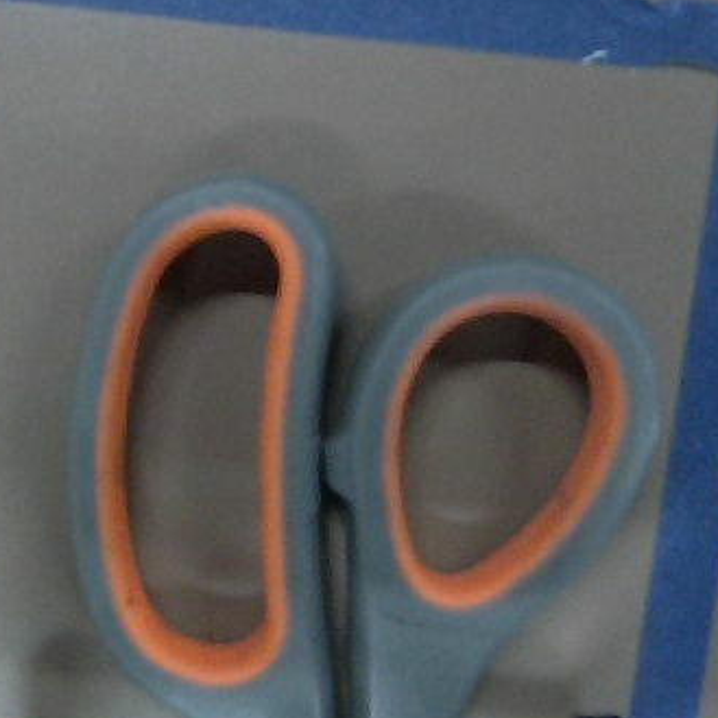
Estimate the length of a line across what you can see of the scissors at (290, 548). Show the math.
Real size ≈ 6.6 cm
Edges: (73, 489), (531, 615)
Size in the image = √((531 − 73)² + (615 − 489)²) = 475 px
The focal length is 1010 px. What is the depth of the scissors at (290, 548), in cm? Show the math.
Depth = focal length × real size / size in the image = 1010 × 6.6 / 475 = 14.0 cm
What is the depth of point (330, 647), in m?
0.14
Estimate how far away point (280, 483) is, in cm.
13.8
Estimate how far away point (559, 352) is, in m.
0.14
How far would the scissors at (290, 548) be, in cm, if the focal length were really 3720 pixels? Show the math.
Depth = focal length × real size / size in the image = 3720 × 6.6 / 475 = 51.7 cm
